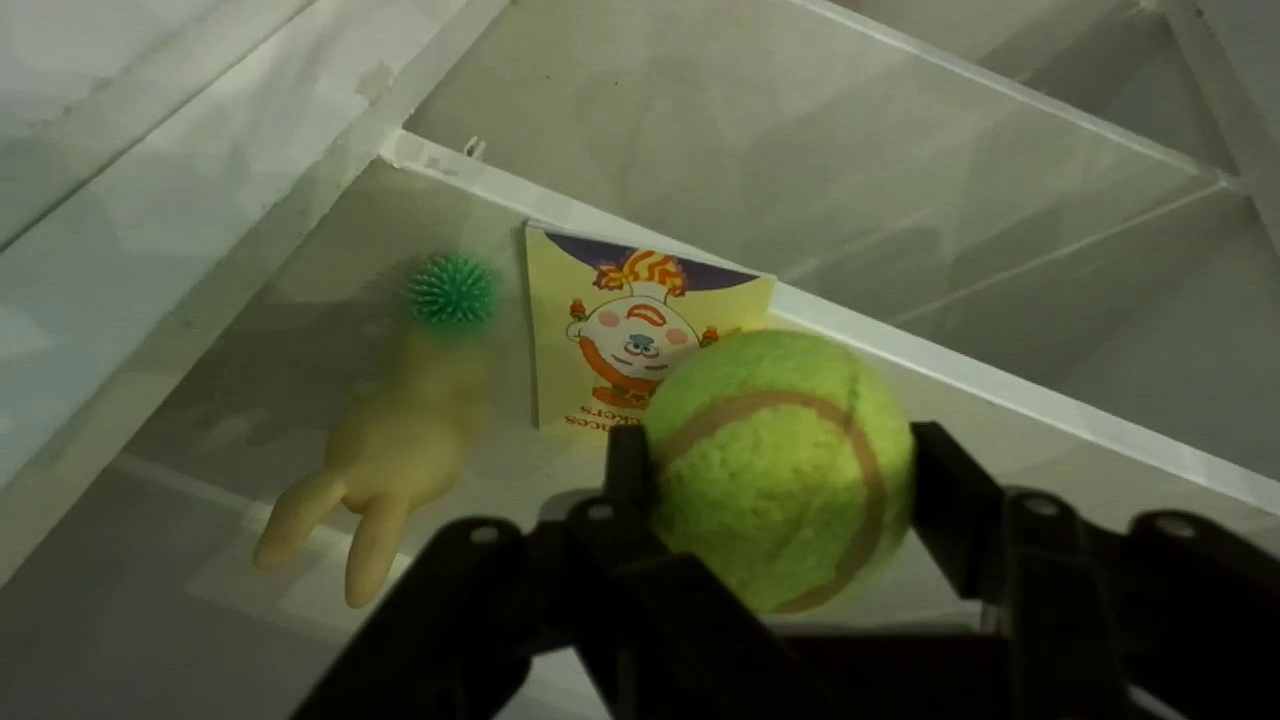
### If the tennis ball at <775, 423> started tipping sideways toward the green spiky ball at <451, 288>, which side of the tennis ball at <775, 423>, right or left as the camera sees it, would need a brace?
Left.

### Seen by the camera, which item is not farther right, the tennis ball at <775, 423> or the green spiky ball at <451, 288>?
The green spiky ball.

### To stretch a string straight from the camera to one object, which needs the longer string, the green spiky ball at <451, 288> or the tennis ball at <775, 423>?
The green spiky ball.

